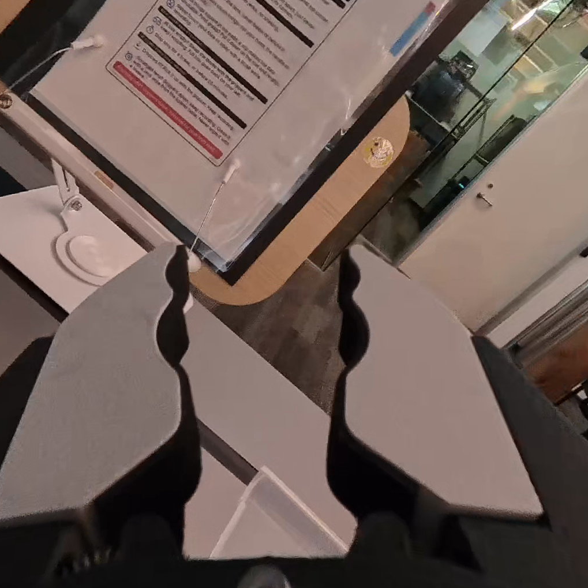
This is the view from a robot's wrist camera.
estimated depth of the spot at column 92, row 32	36.6 cm
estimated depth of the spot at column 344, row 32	36.3 cm
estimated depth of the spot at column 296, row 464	50.9 cm
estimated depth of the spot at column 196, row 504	39.4 cm
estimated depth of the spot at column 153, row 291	10.4 cm
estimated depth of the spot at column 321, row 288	274.7 cm
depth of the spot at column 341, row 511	50.6 cm
